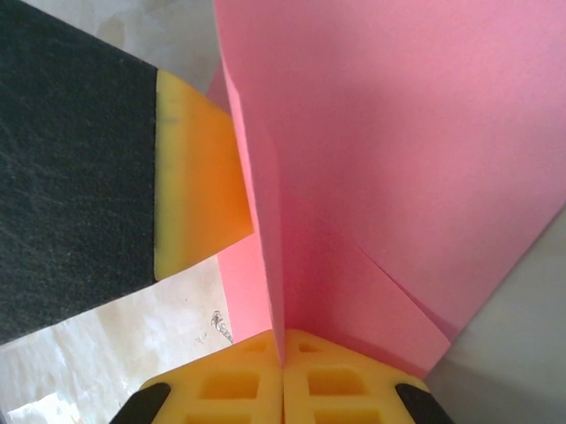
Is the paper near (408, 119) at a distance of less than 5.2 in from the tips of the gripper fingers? yes
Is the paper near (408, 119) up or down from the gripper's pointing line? up
